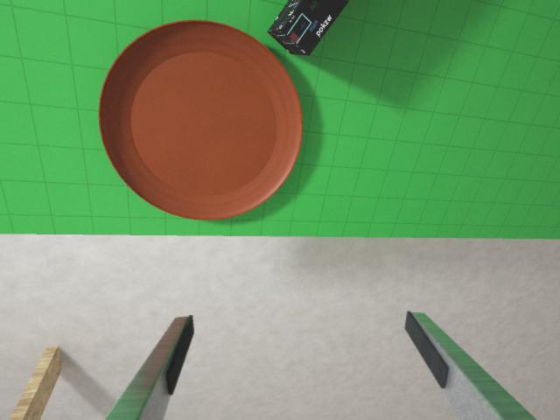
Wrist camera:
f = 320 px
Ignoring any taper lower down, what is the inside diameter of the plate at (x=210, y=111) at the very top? 25.7 centimeters.
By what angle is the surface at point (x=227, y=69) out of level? 0 degrees.
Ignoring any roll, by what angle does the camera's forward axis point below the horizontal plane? 60 degrees.
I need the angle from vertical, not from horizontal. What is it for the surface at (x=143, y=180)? 69 degrees.
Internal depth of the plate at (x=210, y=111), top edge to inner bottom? 1.5 centimeters.
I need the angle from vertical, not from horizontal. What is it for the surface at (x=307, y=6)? 90 degrees.
